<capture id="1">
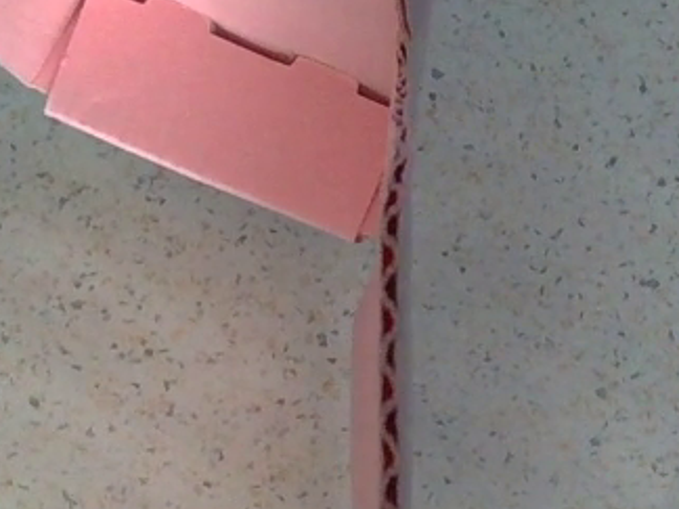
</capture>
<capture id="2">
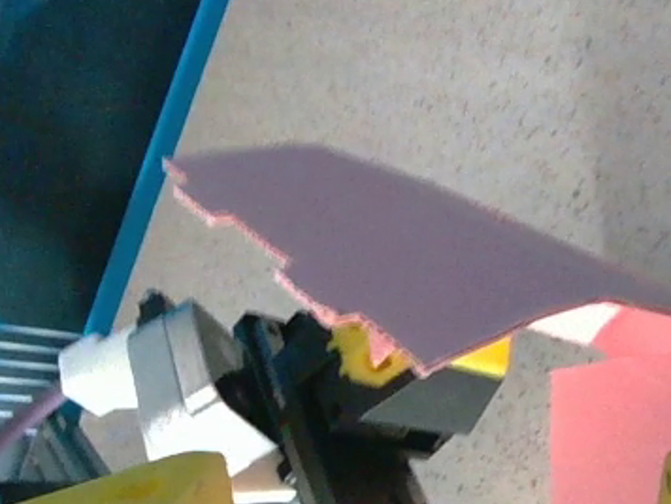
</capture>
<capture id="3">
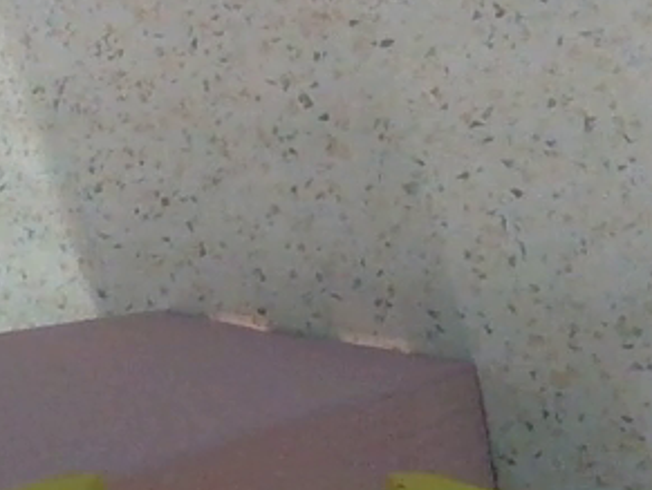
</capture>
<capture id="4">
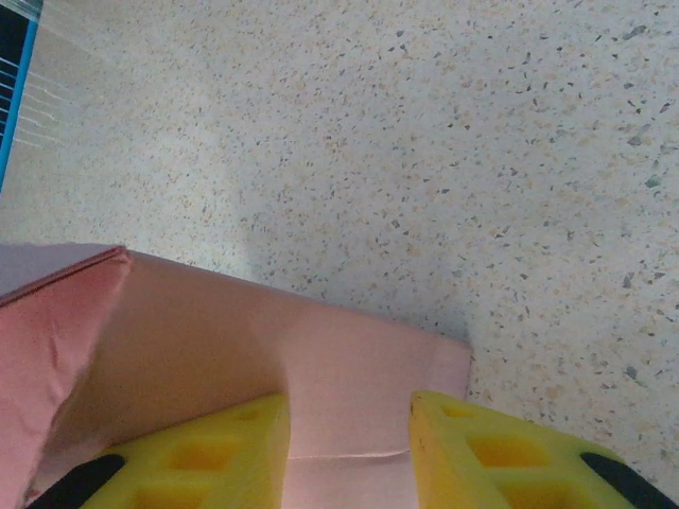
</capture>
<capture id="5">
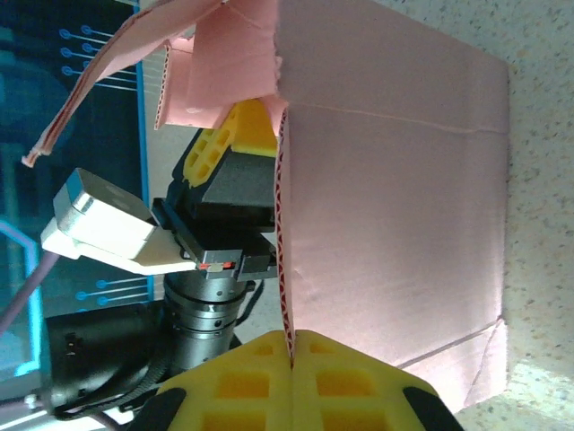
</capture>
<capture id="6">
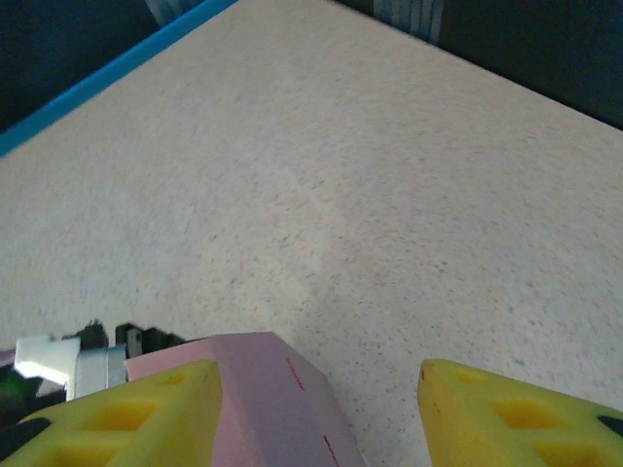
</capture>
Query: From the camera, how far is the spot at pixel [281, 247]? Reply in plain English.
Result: Estimated at 42 centimeters.
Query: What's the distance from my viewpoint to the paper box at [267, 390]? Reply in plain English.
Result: That's 18 centimeters.
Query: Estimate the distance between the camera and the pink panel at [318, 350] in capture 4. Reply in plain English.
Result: That's 10 centimeters.
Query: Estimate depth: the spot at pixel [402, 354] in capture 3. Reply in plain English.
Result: The depth is 23 centimeters.
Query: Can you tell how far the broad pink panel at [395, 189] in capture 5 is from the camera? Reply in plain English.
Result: Close to 14 centimeters.
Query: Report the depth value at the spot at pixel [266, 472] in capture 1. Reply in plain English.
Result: That's 28 centimeters.
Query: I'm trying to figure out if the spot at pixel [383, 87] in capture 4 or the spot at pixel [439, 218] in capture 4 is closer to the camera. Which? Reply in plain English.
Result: The spot at pixel [439, 218] in capture 4, by the look of it.
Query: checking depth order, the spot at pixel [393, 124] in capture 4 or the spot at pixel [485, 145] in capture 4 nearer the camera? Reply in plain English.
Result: The nearer one is the spot at pixel [485, 145] in capture 4.
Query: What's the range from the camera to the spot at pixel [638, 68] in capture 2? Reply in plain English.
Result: The spot at pixel [638, 68] in capture 2 sits about 35 centimeters away.
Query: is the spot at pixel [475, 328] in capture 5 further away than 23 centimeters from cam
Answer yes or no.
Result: no
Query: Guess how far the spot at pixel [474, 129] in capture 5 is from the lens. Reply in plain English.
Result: Roughly 17 centimeters from the viewpoint.
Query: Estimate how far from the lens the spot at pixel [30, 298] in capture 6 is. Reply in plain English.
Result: Roughly 46 centimeters from the viewpoint.
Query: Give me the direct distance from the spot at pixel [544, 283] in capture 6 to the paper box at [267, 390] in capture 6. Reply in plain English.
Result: Roughly 29 centimeters in a straight line.
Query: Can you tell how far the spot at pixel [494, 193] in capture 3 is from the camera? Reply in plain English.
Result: I'd say 22 centimeters.
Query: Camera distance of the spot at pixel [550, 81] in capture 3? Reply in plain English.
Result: Close to 21 centimeters.
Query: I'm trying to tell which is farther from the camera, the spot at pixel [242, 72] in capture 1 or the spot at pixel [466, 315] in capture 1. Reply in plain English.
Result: I'd go with the spot at pixel [466, 315] in capture 1.
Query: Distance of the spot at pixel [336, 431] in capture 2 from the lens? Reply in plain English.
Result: Close to 26 centimeters.
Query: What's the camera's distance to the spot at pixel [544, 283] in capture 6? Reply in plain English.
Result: It's 35 centimeters away.
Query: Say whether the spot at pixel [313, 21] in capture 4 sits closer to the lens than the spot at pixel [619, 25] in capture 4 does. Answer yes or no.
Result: no
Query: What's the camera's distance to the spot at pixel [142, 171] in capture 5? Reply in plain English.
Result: The depth is 79 centimeters.
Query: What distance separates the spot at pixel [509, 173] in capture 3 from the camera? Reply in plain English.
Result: Looks like 22 centimeters.
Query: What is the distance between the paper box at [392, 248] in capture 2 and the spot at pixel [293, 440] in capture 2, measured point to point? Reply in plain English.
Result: Estimated: 13 centimeters.
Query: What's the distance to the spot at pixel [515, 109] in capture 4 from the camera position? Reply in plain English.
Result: The spot at pixel [515, 109] in capture 4 sits about 18 centimeters away.
